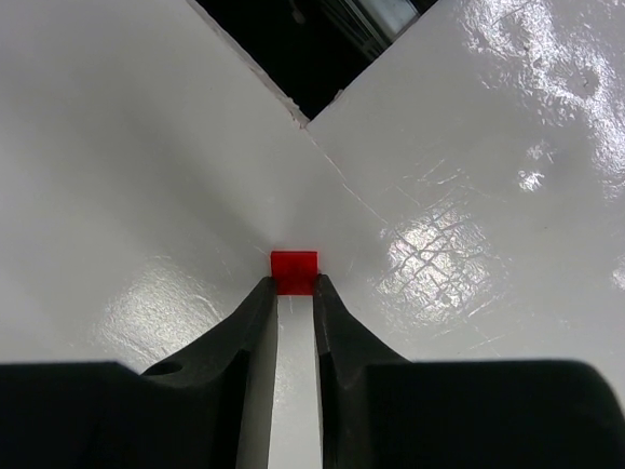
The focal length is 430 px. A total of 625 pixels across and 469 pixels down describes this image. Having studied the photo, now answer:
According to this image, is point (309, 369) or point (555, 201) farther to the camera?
point (309, 369)

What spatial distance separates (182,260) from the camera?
15.1cm

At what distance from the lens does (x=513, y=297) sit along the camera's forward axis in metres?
0.153

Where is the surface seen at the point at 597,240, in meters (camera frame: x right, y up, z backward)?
(0.096, -0.002, -0.143)

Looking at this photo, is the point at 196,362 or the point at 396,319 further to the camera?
the point at 396,319

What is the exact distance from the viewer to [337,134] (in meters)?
0.132

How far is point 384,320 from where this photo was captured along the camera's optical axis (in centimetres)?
15.8

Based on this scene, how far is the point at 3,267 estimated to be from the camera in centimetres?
15.3

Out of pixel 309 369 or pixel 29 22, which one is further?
pixel 309 369

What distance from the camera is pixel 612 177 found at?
0.440 ft

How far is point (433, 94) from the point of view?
12.6cm

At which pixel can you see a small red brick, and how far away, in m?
(294,271), 0.150 m

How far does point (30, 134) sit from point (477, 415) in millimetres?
153

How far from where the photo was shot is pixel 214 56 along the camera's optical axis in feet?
0.407

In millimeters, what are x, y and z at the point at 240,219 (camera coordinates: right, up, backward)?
(-24, 5, -144)

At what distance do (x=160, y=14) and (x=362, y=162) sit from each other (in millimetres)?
73

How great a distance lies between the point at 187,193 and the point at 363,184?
0.058 metres

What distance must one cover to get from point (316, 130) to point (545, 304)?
10.3 centimetres
